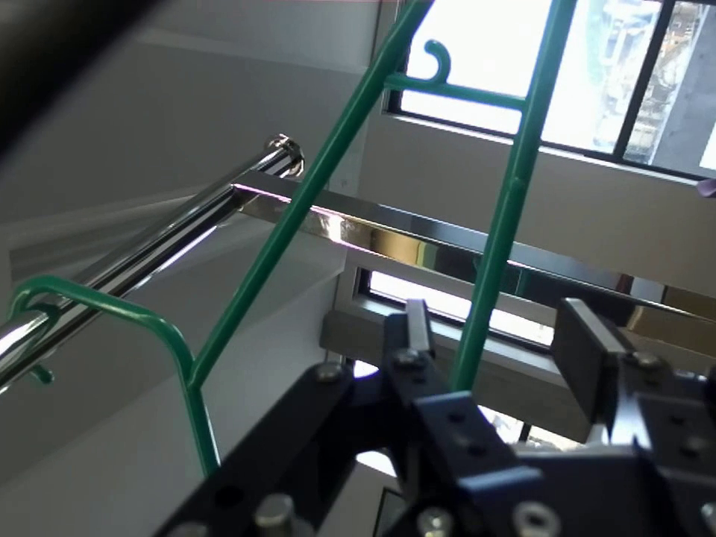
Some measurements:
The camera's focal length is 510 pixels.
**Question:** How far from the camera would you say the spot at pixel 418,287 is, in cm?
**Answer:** About 415.6cm

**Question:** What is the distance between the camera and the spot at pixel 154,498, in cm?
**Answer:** About 223.6cm

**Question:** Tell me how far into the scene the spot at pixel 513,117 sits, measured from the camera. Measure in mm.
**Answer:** About 3432mm

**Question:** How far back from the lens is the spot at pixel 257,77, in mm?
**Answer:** About 1725mm

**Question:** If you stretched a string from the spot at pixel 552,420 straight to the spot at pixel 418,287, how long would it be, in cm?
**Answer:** About 142.1cm

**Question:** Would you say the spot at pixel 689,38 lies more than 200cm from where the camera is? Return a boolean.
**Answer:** True

